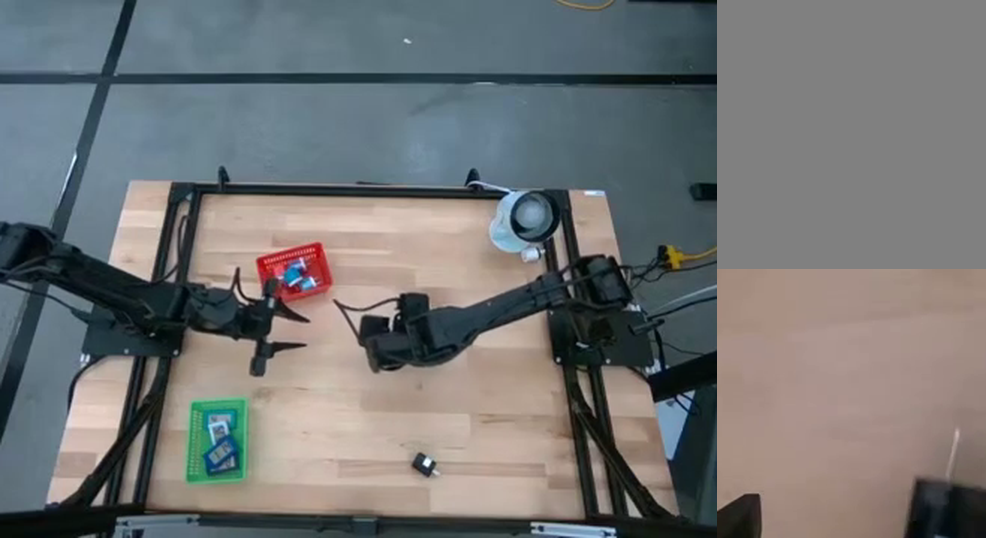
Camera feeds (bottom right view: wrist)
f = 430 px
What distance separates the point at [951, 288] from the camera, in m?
Its depth is about 0.162 meters.
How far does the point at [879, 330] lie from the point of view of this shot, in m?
Around 0.166 meters.
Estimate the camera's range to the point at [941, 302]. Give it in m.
Somewhere near 0.162 meters.
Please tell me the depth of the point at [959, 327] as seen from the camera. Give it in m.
The point at [959, 327] sits about 0.158 meters away.
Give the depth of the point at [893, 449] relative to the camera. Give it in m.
Roughly 0.157 meters from the viewpoint.
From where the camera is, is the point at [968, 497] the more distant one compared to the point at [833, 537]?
no
